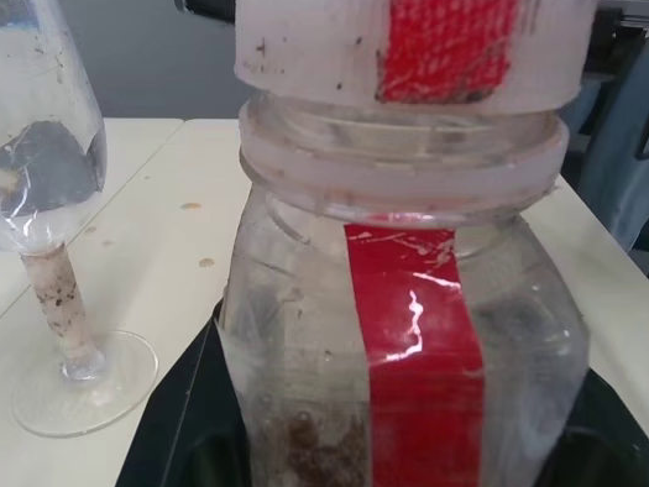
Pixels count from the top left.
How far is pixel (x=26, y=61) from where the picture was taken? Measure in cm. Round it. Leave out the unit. 16
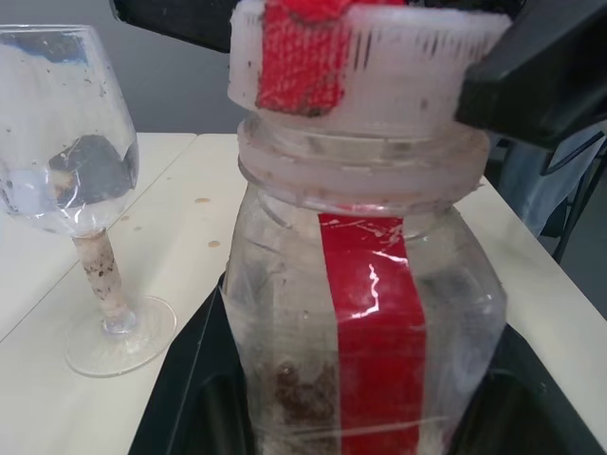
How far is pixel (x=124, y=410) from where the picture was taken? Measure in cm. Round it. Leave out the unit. 22
